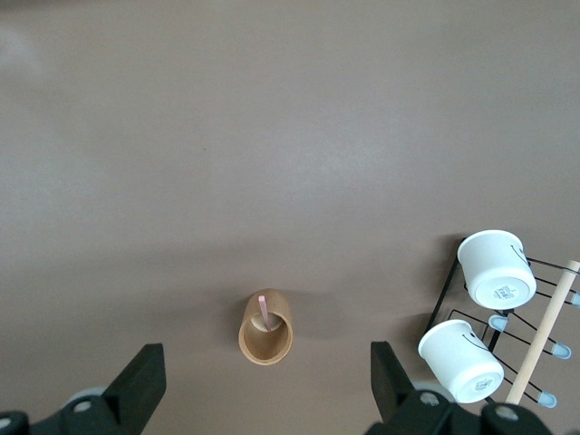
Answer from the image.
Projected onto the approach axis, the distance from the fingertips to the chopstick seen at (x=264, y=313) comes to 33.5 centimeters.
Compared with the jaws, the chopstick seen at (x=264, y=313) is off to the left.
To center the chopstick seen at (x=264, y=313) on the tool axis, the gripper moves 2.7 centimeters left and 11.7 centimeters down.
